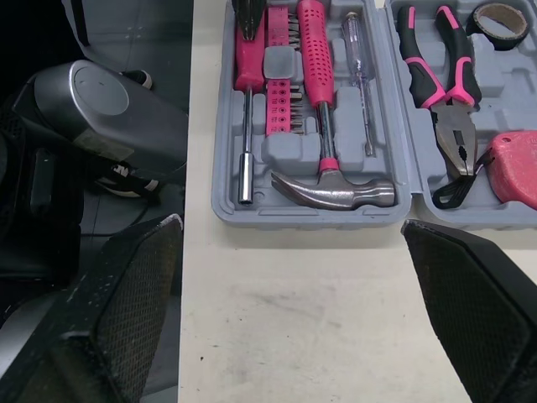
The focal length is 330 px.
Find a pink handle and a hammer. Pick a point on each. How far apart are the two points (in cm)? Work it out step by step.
Pink handle: at (315, 56), depth ≈ 23.7 cm
Hammer: at (332, 193), depth ≈ 19.9 cm
Offset across the image ≈ 10.1 cm
Depth offset = 23.7 - 19.9 = 3.8 cm
Distance = sqrt(offset across the image^2 + depth offset^2) = sqrt(10.1^2 + 3.8^2) = 10.8 cm
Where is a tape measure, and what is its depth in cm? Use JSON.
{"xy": [512, 171], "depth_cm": 19.7}
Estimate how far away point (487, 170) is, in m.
0.211
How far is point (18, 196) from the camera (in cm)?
24.6
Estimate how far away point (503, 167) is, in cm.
20.0
